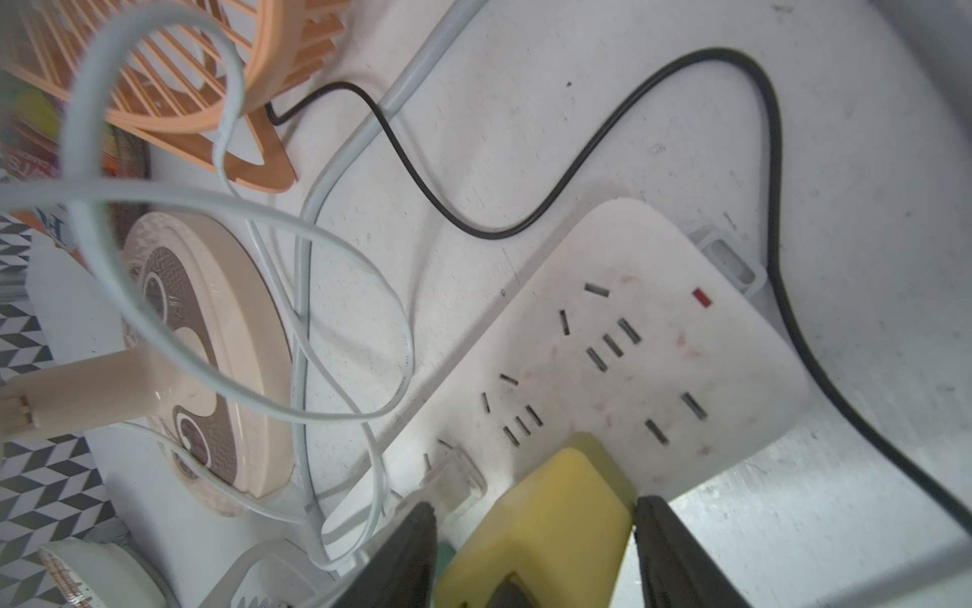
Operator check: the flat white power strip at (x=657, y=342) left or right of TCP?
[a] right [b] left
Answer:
a
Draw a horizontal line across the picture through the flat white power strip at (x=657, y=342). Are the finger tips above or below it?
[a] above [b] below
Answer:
b
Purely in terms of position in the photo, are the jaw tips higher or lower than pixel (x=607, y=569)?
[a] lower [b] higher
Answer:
b
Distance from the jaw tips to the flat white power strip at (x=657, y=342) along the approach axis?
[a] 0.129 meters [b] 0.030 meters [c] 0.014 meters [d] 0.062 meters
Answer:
b
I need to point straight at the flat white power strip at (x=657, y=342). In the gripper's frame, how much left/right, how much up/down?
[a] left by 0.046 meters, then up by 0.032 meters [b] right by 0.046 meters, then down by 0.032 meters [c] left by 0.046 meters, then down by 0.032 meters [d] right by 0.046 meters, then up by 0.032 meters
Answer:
d
